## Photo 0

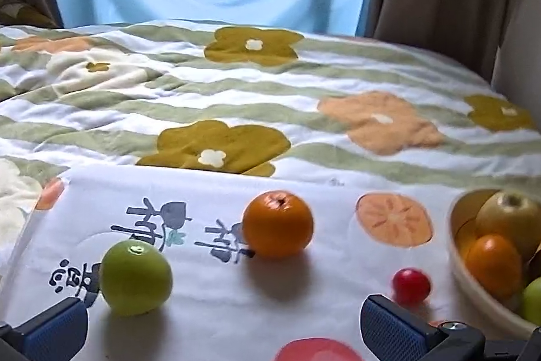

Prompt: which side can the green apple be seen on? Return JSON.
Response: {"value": "left"}

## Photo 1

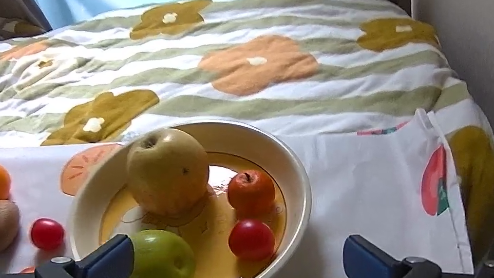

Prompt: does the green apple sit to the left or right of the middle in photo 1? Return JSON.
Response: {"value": "left"}

